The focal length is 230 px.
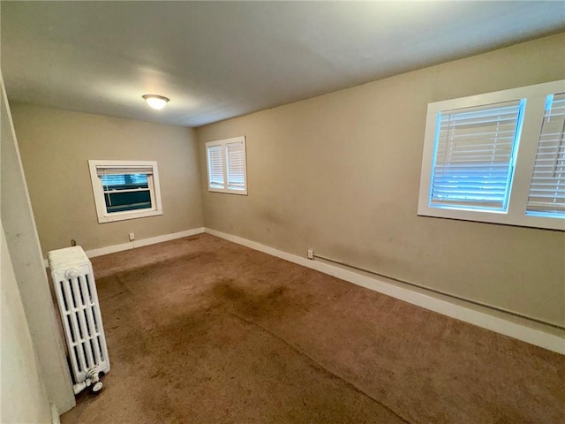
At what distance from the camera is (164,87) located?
251cm

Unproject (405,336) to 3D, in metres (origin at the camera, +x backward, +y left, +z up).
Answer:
(-1.99, -1.09, -1.10)

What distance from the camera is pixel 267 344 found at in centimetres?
191

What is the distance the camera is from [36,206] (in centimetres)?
334

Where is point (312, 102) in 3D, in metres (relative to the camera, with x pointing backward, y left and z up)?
(-2.98, -0.39, 1.44)

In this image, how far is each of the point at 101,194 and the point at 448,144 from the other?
4995 mm

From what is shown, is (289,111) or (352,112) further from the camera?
(289,111)

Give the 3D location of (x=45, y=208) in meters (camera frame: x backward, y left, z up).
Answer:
(-3.41, 3.58, 0.05)

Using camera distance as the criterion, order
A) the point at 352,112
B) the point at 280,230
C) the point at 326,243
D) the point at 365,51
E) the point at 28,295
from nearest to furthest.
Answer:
1. the point at 28,295
2. the point at 365,51
3. the point at 352,112
4. the point at 326,243
5. the point at 280,230

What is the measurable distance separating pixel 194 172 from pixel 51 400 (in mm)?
4274

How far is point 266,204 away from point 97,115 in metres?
3.14

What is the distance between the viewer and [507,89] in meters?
1.80

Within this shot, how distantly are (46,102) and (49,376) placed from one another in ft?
11.4

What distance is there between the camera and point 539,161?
174 centimetres

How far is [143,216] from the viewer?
4383 millimetres

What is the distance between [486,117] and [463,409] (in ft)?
7.15

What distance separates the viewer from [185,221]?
5059 millimetres

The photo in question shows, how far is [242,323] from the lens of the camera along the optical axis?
2.17 m

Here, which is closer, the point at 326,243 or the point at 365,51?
the point at 365,51

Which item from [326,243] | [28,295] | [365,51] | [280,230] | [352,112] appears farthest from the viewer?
[280,230]

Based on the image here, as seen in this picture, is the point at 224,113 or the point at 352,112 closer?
the point at 352,112

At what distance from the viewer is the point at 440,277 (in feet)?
7.45

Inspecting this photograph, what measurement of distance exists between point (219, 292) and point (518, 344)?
9.38 feet
